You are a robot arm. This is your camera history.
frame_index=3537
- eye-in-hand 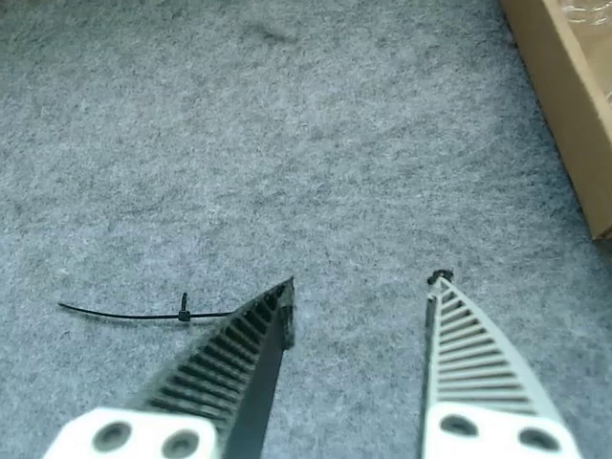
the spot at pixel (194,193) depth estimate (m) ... 0.233
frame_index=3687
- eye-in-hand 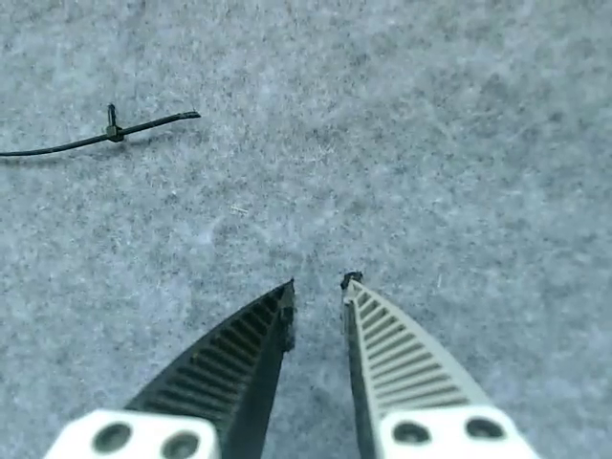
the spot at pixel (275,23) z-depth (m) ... 0.142
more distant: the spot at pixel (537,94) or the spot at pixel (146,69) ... spot at pixel (146,69)
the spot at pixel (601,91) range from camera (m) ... 0.115
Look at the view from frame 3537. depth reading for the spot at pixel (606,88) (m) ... 0.199
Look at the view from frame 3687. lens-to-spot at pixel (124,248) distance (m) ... 0.158
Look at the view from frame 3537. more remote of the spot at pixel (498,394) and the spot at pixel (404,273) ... spot at pixel (404,273)
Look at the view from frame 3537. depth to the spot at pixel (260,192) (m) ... 0.224
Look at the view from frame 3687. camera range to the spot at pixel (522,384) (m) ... 0.120
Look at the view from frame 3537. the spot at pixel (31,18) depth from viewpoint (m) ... 0.315
